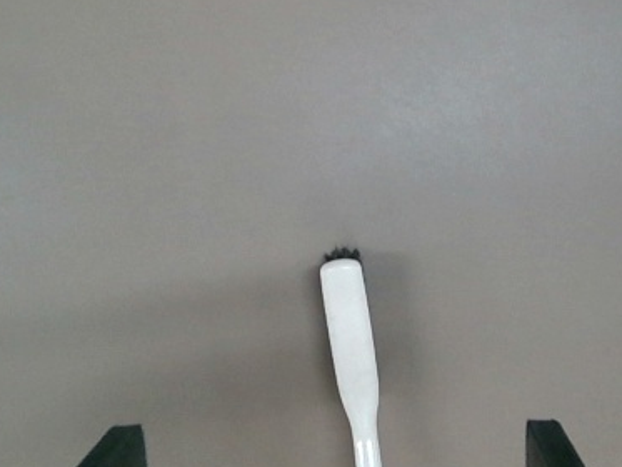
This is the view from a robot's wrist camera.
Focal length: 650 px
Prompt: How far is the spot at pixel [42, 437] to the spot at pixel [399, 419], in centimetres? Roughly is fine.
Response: It comes to 35 centimetres.

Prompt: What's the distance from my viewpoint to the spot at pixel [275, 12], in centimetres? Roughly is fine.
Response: 61 centimetres or so.

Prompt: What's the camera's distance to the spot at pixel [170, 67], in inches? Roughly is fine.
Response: Maybe 25 inches.

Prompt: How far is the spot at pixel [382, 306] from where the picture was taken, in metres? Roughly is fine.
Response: Approximately 0.63 metres.

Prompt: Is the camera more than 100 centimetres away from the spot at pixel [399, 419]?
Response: no

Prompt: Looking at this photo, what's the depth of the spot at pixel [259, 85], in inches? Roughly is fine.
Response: Depth: 24 inches.

